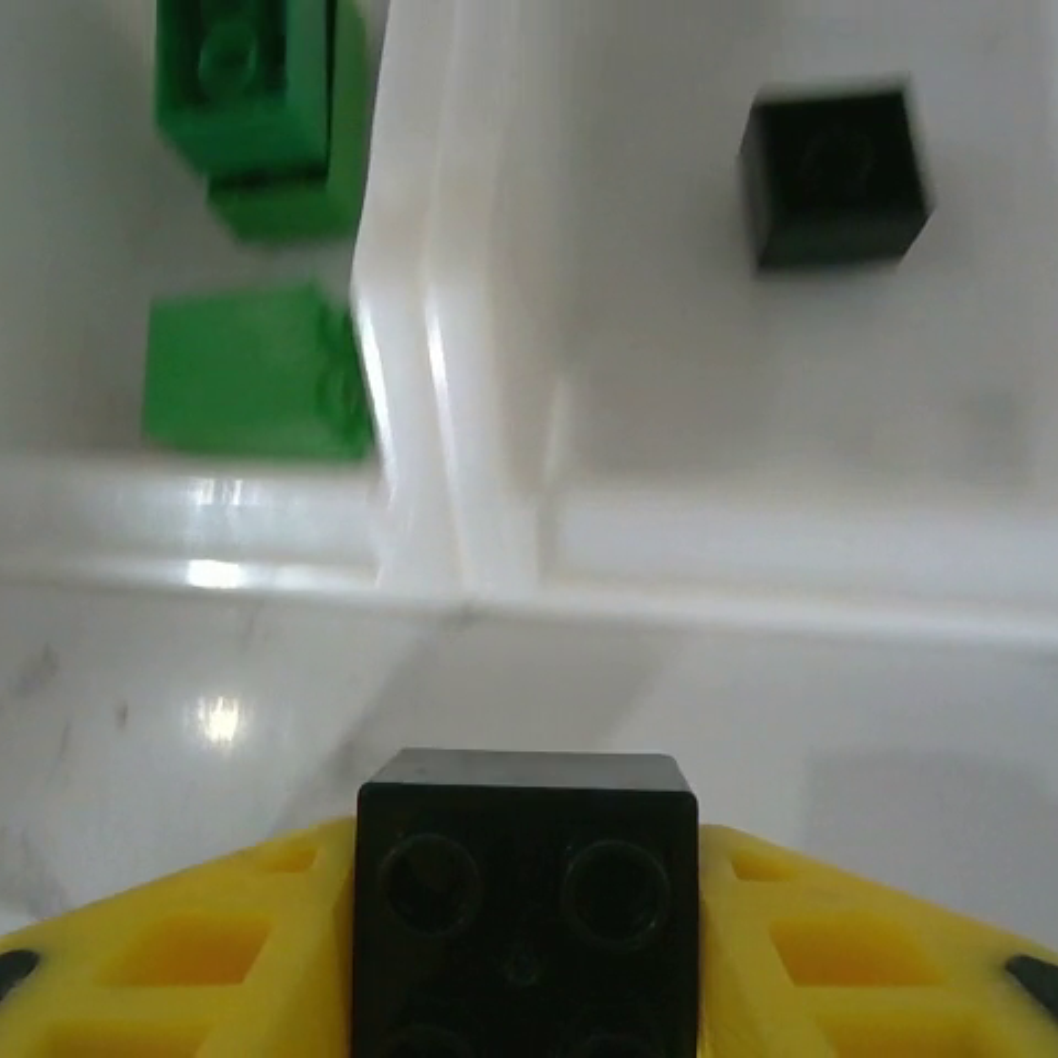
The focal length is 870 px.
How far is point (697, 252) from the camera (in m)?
0.203
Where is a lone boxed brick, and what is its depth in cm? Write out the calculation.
Position in the image: (832, 173)
Edges: (743, 187), (919, 171)
Size in the image = √((919 - 743)² + (187 - 171)²) = 177 px
Actual size ≈ 3.5 cm
Distance from the camera = focal length · actual size / size in the image = 870 · 3.5 / 177 = 17.2 cm
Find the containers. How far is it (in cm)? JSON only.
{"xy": [455, 530], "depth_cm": 14.8}
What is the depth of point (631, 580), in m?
0.153
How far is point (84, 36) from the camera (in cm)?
21.3
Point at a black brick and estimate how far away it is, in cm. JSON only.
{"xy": [527, 860], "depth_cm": 7.6}
